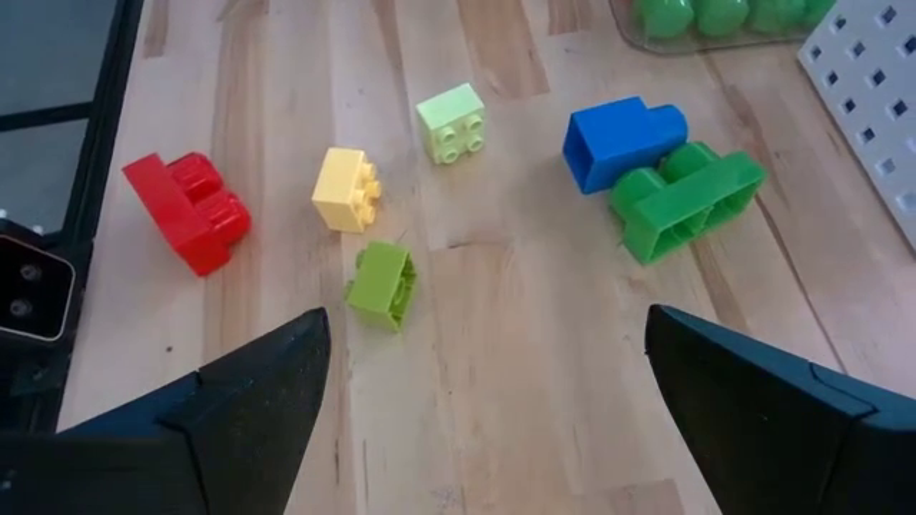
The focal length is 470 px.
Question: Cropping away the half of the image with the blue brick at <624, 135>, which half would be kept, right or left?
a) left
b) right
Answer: a)

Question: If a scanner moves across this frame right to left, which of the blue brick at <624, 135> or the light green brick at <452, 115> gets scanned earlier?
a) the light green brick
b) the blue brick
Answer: b)

